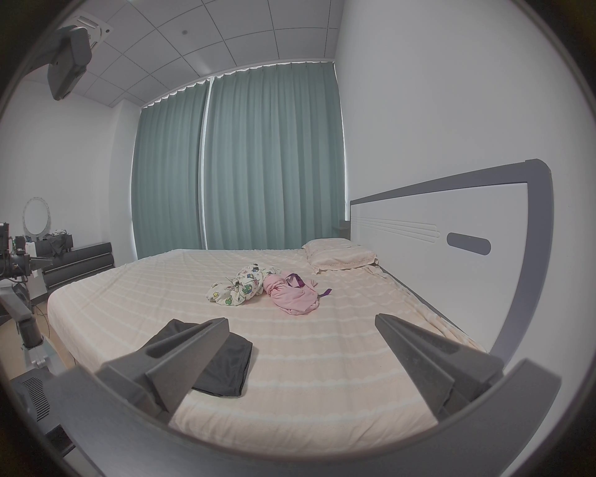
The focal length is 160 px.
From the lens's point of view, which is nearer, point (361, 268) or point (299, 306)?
point (299, 306)

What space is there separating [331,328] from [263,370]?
0.238 metres

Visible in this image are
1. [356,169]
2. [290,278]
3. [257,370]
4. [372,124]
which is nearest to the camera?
[257,370]

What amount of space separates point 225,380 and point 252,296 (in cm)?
37.7

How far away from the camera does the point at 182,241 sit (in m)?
1.980

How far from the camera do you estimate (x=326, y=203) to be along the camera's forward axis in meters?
1.867

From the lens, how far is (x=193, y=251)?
1.536 meters

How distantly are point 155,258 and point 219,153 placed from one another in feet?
4.719

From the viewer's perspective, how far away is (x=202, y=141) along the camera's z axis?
175.0 centimetres

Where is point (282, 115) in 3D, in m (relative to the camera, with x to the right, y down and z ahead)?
(-0.181, -1.514, 1.685)

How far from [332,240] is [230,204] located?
130.0 centimetres

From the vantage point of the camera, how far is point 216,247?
1.980 metres

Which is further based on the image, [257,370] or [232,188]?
[232,188]

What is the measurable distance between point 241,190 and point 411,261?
1.844m

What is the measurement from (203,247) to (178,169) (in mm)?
1171

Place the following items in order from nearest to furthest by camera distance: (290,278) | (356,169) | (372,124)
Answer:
(290,278), (372,124), (356,169)

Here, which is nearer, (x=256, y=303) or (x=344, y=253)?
(x=256, y=303)

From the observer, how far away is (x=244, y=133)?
173.7 cm

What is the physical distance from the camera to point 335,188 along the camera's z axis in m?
1.822

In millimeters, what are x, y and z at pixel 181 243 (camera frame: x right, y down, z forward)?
(-1659, 65, 1987)

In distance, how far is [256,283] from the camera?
0.653 meters

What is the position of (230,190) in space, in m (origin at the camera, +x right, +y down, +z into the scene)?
(-0.833, -0.594, 1.855)

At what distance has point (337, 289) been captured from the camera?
2.314 ft
